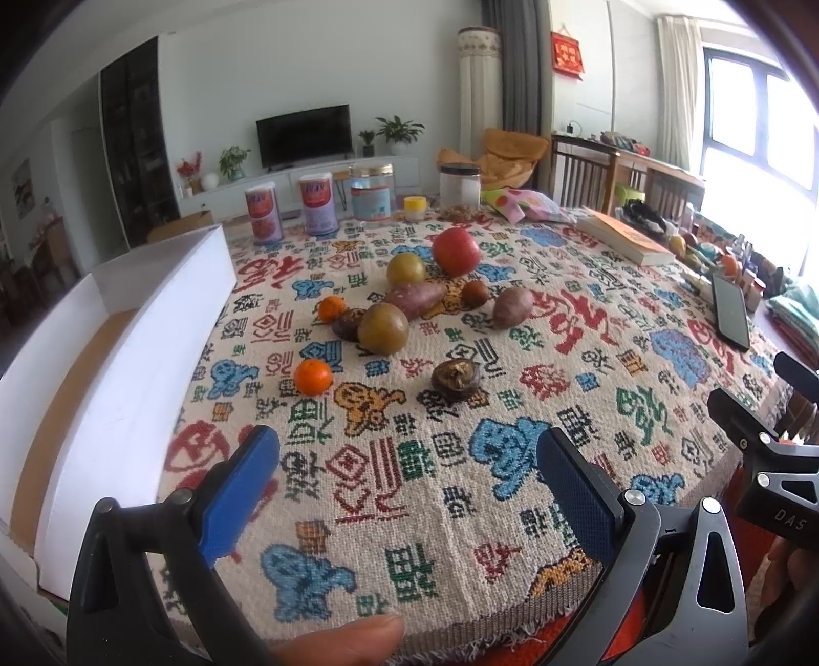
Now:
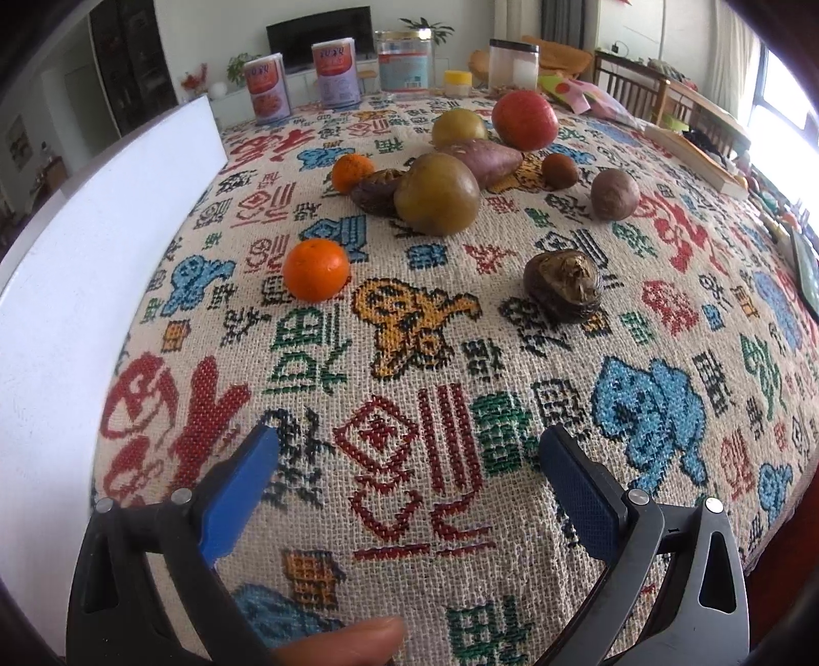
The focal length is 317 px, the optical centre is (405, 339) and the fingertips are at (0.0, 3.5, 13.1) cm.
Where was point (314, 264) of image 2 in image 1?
[312, 375]
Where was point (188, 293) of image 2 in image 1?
[227, 385]
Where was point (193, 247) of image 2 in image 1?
[224, 353]
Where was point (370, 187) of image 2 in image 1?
[343, 323]
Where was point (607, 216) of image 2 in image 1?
[503, 326]
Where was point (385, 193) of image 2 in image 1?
[352, 327]
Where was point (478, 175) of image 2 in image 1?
[410, 312]
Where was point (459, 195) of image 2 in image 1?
[393, 332]
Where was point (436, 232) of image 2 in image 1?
[383, 353]
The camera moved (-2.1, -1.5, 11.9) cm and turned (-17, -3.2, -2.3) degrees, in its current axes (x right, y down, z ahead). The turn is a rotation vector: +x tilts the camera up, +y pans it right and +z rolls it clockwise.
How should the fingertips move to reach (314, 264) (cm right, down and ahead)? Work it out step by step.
Same point in image 1: (312, 375)
Lens distortion: too large to triangulate
Depth by eye ~ 14.1 cm
Right of the camera ~ -4.3 cm
Down from the camera ~ -3.5 cm
From the fingertips = (right, down, depth) - fingertips = (-4.3, -3.5, 14.1) - (0.0, 3.5, 13.1) = (-4.3, -7.0, 1.0) cm
If I closed now, would that point be between the fingertips? no
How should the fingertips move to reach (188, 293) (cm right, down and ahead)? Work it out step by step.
Same point in image 1: (227, 385)
Lens distortion: too large to triangulate
Depth by eye ~ 16.9 cm
Right of the camera ~ -14.1 cm
Down from the camera ~ -3.0 cm
From the fingertips = (right, down, depth) - fingertips = (-14.1, -3.0, 16.9) - (0.0, 3.5, 13.1) = (-14.1, -6.5, 3.8) cm
If I closed now, would that point be between the fingertips? no
